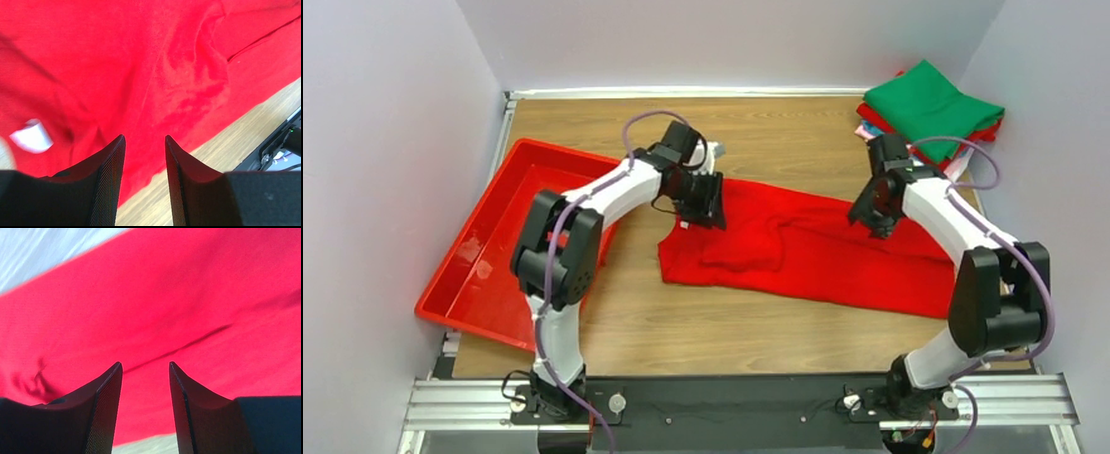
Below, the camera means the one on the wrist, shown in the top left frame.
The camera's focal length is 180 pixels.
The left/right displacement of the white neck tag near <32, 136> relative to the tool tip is 9 cm to the left.
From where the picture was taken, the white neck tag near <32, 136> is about 14 cm away.
